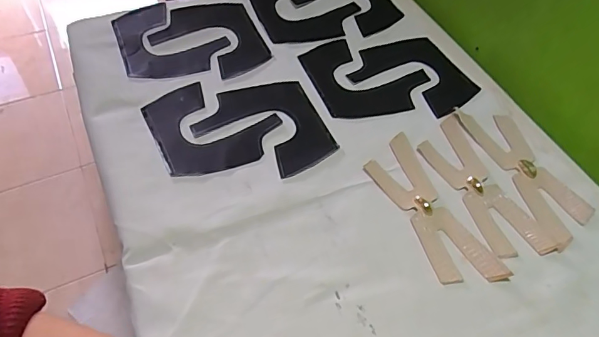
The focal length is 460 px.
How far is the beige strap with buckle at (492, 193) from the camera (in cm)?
61.8
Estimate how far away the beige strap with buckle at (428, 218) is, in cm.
59.2
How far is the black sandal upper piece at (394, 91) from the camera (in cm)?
74.6
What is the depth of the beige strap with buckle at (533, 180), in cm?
63.8
